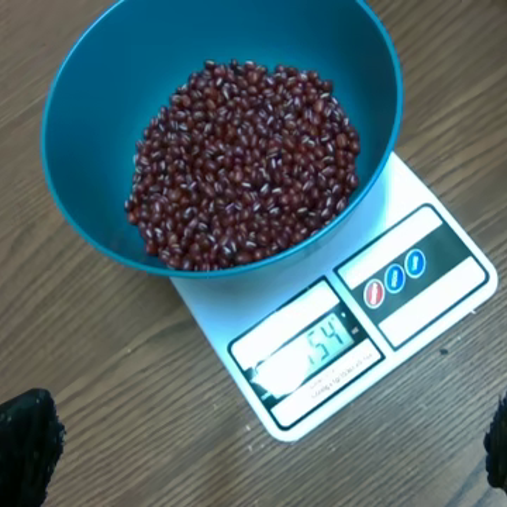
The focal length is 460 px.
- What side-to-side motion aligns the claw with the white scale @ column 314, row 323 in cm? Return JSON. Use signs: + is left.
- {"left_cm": -1.8}
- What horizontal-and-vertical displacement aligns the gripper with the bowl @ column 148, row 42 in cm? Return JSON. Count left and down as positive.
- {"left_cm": 7.6, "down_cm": -6.7}
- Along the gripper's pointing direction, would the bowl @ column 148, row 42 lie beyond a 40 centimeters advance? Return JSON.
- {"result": false}
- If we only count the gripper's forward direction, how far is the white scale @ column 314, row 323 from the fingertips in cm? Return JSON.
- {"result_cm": 13.9}
